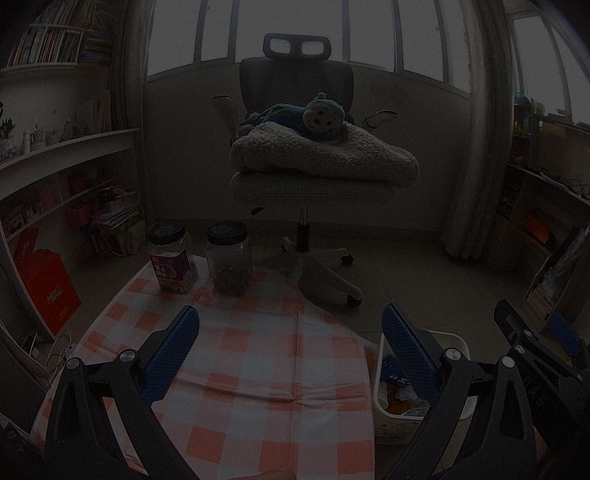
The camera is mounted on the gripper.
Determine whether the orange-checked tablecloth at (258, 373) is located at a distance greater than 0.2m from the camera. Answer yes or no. yes
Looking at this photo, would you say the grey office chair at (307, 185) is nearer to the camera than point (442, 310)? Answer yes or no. yes
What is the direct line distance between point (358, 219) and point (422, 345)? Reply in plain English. The Euclidean distance from point (358, 219) to point (422, 345) measures 1.38m.
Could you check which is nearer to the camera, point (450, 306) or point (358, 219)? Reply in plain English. When point (450, 306) and point (358, 219) are compared by distance to the camera, the closer is point (450, 306).
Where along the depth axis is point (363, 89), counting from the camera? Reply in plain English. Relative to the camera, point (363, 89) sits at a depth of 1.02m.
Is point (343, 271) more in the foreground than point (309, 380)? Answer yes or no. no
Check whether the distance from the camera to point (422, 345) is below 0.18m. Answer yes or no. yes
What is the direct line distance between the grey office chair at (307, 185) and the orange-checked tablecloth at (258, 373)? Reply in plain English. Straight-line distance, the grey office chair at (307, 185) to the orange-checked tablecloth at (258, 373): 0.43m.
